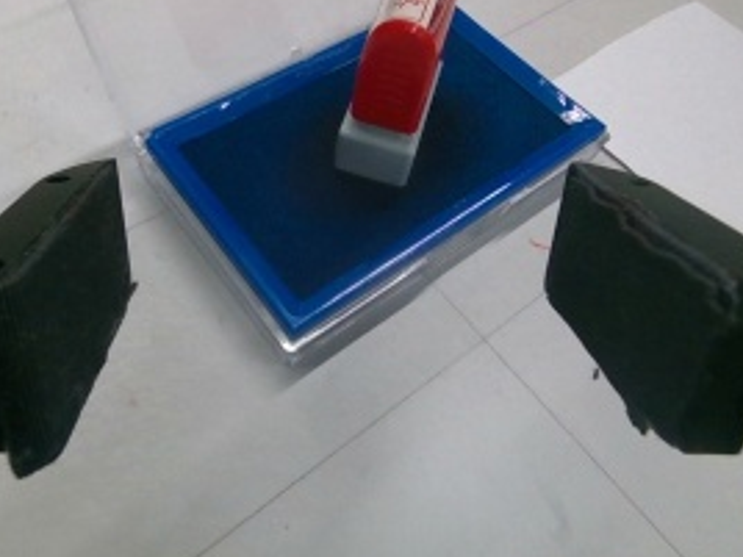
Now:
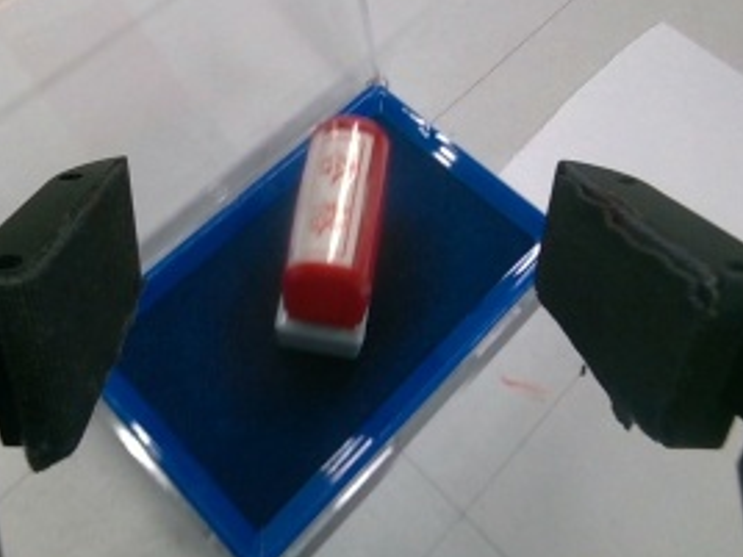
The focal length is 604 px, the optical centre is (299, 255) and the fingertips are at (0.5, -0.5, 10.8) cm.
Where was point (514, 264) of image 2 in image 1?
[550, 141]
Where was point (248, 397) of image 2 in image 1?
[302, 200]
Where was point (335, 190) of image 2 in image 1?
out of view
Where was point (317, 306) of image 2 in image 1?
[385, 93]
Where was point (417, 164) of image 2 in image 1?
[473, 59]
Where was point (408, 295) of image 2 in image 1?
[454, 149]
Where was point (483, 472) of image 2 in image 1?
[506, 310]
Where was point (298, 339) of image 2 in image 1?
[356, 152]
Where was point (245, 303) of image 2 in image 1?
[309, 131]
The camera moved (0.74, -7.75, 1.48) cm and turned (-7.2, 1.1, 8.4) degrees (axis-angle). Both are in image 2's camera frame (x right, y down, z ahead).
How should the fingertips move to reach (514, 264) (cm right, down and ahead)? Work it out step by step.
In image 1: (550, 141)
Lens distortion: small
With the camera's turn undone = (550, 141) rotated by (7.2, -1.1, -8.4) degrees = (520, 25)
Disparity in y = 25 − 264 = -239 px
Pixels from centre = 25 − 255 = -230 px
Depth = (focal length × move down − pixels from centre × move ahead) ÷ disparity = (604 × (-7.75) − (-230) × 1.48) ÷ (-239) = (-4681 − (-340.4)) ÷ (-239) = -4340.6 ÷ (-239) = 18.2 cm
Right of the camera = (x − centre x) × depth ÷ focal length = (514 − 299) × 18.2 ÷ 604 = 6.5 cm
Down from the camera = (y − centre y) × depth ÷ focal length = (264 − 255) × 18.2 ÷ 604 = 0.3 cm
Offset = (right, down, depth) − fingertips = (6.5, 0.3, 18.2) − (0.5, -0.5, 10.8) = (6.0, 0.8, 7.4) cm
Would the fingertips close on that exact spot? no
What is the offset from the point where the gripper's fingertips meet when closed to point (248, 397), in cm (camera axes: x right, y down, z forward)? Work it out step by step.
In image 1: (302, 200)
Lens distortion: small
With the camera's turn undone = (302, 200) rotated by (7.2, -1.1, -8.4) degrees = (277, 123)
Disparity in y = 123 − 397 = -274 px
Pixels from centre = 123 − 255 = -132 px
Depth = (focal length × move down − pixels from centre × move ahead) ÷ disparity = (604 × (-7.75) − (-132) × 1.48) ÷ (-274) = (-4681 − (-195.36)) ÷ (-274) = -4485.64 ÷ (-274) = 16.4 cm
Right of the camera = (x − centre x) × depth ÷ focal length = (248 − 299) × 16.4 ÷ 604 = -1.4 cm
Down from the camera = (y − centre y) × depth ÷ focal length = (397 − 255) × 16.4 ÷ 604 = 3.9 cm
Offset = (right, down, depth) − fingertips = (-1.4, 3.9, 16.4) − (0.5, -0.5, 10.8) = (-1.9, 4.4, 5.6) cm
Would the fingertips close on that exact spot? no
